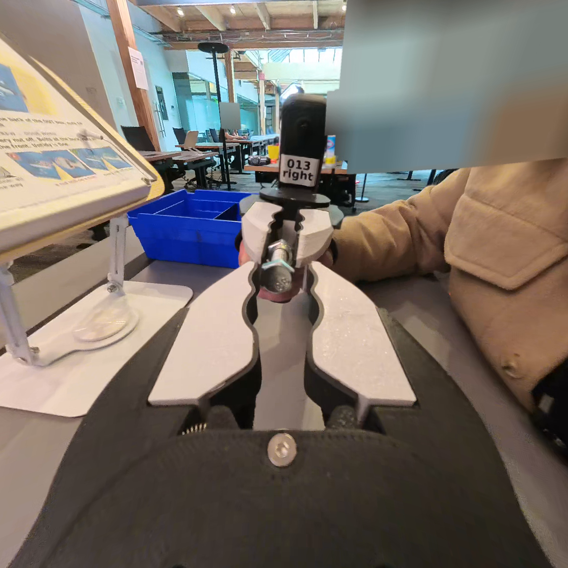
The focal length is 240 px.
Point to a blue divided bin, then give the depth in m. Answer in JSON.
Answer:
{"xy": [190, 233], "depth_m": 0.440}

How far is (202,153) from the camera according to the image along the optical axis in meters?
3.40

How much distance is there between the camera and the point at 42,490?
0.602 feet

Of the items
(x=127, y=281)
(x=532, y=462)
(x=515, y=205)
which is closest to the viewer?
(x=532, y=462)

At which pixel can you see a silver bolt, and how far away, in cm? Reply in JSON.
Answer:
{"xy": [276, 284], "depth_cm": 12.3}

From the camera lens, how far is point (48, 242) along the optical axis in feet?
0.69

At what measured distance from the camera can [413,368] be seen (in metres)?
0.07

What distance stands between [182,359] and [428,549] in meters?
0.07

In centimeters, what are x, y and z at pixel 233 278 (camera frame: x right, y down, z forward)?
(-2.3, -0.3, 11.0)

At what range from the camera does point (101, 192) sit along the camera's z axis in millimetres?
243

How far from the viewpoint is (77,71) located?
471.0 cm

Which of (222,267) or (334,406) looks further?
(222,267)

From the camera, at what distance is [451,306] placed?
1.250 feet

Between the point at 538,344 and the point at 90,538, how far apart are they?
317mm

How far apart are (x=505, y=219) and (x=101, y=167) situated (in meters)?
0.46

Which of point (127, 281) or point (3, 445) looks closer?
point (3, 445)

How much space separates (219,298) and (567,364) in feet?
0.93

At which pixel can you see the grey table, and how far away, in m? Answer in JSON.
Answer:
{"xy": [415, 310], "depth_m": 0.372}

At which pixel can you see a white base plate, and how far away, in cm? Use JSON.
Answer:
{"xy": [77, 362], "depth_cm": 27.9}

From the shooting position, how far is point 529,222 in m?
0.23

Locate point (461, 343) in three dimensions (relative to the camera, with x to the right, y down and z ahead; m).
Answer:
(0.235, 0.079, 0.316)

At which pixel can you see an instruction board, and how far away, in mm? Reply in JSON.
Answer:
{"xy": [61, 172], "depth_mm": 245}
